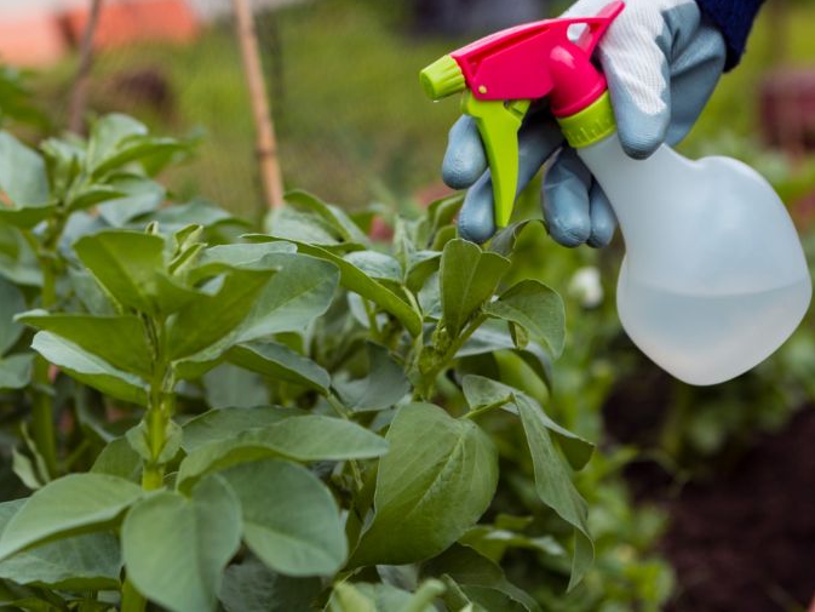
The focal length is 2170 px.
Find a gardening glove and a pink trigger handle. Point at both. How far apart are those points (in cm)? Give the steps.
Gardening glove: at (642, 97), depth ~ 106.9 cm
Pink trigger handle: at (540, 62), depth ~ 106.4 cm
Difference in the image plane ~ 5.3 cm
Depth difference = 106.9 - 106.4 = 0.5 cm
Straight-line distance = sqrt(difference in the image plane**2 + depth difference**2) = sqrt(5.3**2 + 0.5**2) = 5.3 cm
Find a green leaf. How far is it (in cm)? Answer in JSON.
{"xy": [283, 445], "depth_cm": 88.1}
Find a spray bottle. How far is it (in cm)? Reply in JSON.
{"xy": [659, 200], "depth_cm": 111.4}
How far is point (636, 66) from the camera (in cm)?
108.3
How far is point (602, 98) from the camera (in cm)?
107.9
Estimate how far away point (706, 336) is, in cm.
110.5
